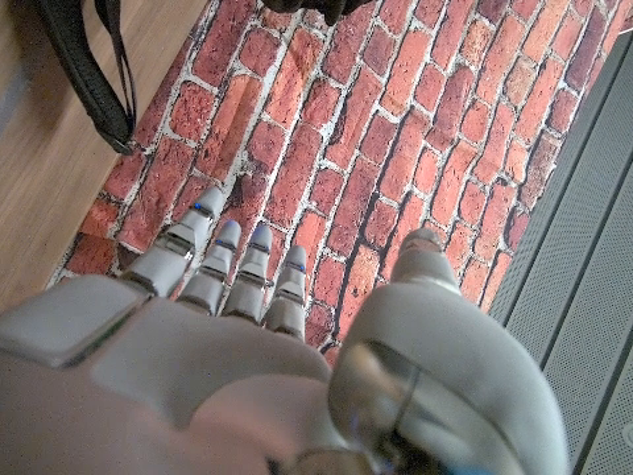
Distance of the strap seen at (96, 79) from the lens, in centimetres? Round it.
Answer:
It's 21 cm away.
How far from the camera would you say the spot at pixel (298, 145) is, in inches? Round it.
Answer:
Roughly 22 in.
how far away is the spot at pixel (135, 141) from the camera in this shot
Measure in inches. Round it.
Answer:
Estimated at 18 in.
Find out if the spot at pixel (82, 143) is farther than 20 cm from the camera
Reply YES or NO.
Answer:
YES
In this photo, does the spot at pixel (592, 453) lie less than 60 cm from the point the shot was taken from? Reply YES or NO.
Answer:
NO
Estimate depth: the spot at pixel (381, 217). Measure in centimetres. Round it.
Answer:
That's 63 cm.
